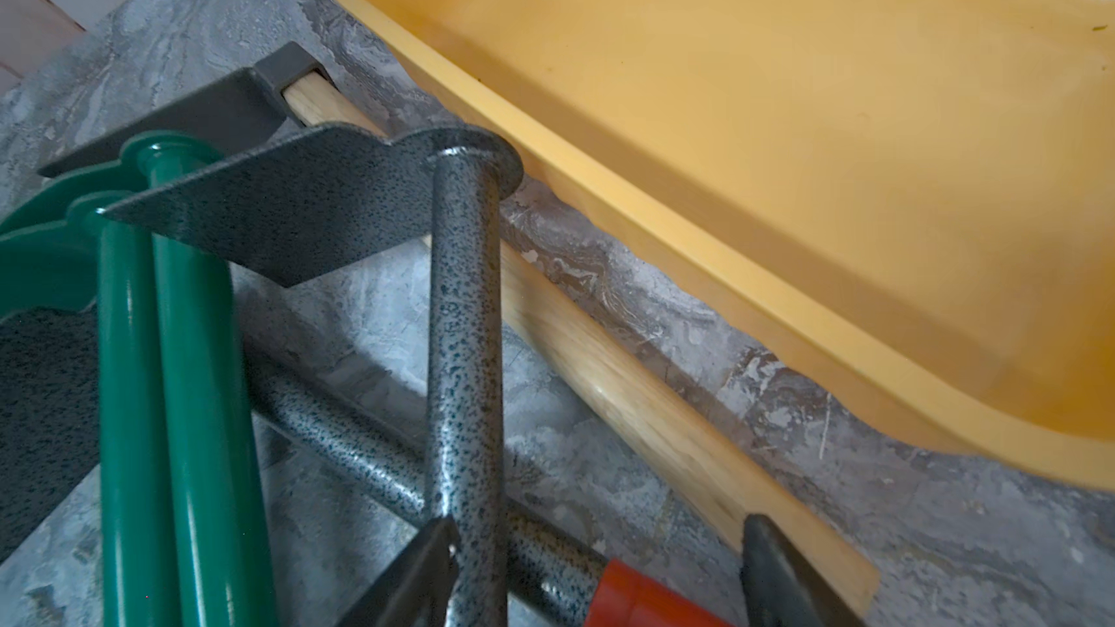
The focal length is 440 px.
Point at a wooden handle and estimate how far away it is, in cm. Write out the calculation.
Pixel: (688, 452)
Opposite edges: (650, 465), (697, 412)
Span in pixels = √((697 - 650)² + (465 - 412)²) = 71 px
True span ≈ 2.2 cm
Depth = focal length × true span / span in pixels = 440 × 2.2 / 71 = 13.6 cm
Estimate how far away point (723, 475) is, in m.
0.13
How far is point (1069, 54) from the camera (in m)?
0.18
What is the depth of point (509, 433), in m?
0.17
